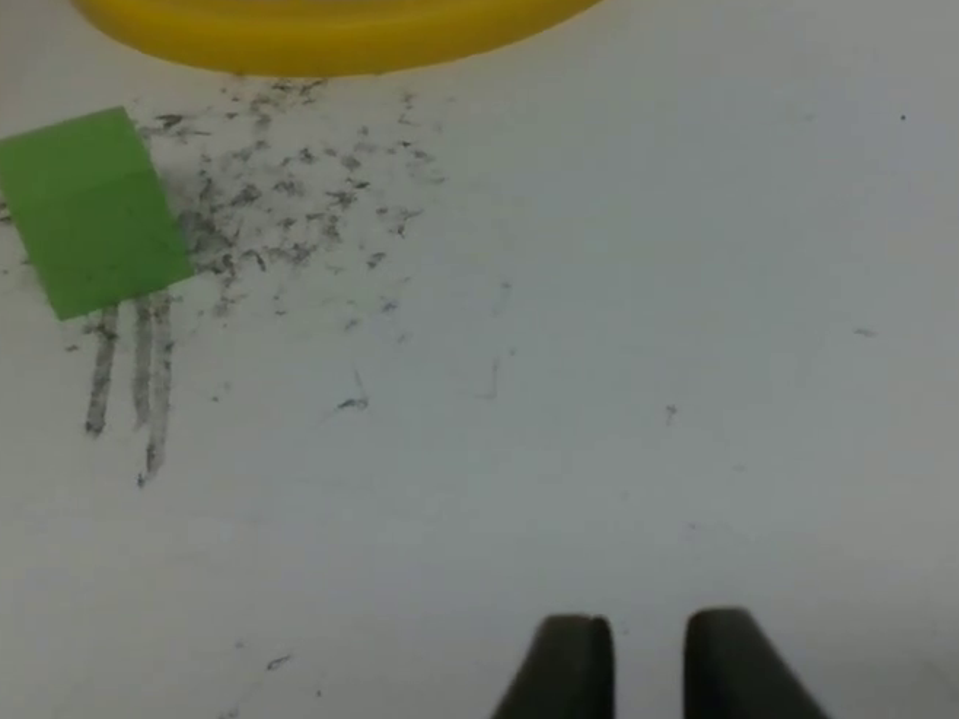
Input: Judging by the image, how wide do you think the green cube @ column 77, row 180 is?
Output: About 3.2 centimetres, judging by the image.
